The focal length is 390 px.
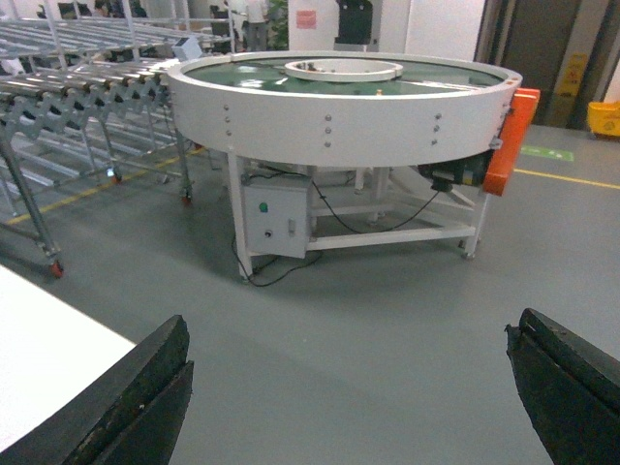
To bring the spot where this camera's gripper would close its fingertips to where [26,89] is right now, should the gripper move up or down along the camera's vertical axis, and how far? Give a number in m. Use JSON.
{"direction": "up", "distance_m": 0.617}

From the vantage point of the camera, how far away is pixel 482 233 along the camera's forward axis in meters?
2.186

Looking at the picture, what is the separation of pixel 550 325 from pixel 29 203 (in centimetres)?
200.0

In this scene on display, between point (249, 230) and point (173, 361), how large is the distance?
154.2cm

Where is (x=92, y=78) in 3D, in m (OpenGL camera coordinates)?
(-1.062, 0.765, -1.830)

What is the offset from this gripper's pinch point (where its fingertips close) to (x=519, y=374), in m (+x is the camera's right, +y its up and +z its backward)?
(0.043, -0.012, 0.000)

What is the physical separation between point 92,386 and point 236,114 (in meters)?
1.386

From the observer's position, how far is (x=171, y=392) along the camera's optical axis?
0.287ft

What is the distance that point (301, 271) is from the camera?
185.6cm

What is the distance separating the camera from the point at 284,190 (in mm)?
1504

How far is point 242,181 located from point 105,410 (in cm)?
151.0

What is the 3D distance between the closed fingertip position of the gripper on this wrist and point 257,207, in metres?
1.482

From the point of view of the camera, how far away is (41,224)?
1698 millimetres

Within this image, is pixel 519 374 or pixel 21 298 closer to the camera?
pixel 519 374

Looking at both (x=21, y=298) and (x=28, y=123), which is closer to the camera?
(x=21, y=298)

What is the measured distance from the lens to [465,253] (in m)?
1.977

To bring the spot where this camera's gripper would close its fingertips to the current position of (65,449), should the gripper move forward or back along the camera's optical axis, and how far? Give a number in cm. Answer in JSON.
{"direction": "back", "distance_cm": 3.5}

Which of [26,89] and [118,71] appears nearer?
[26,89]

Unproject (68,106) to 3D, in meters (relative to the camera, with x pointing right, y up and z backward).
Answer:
(-1.066, 0.578, -1.659)

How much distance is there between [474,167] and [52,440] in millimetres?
1731

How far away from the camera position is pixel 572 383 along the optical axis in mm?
79

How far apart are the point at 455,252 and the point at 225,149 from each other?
1260 millimetres

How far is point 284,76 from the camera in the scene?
1848 mm

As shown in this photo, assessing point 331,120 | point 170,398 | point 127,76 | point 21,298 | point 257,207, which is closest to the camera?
point 170,398

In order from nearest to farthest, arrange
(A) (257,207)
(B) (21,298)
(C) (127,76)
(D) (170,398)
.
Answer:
(D) (170,398) < (B) (21,298) < (A) (257,207) < (C) (127,76)

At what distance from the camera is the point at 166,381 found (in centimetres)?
8.5

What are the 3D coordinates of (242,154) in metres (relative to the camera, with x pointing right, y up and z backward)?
(-0.276, 0.316, -1.422)
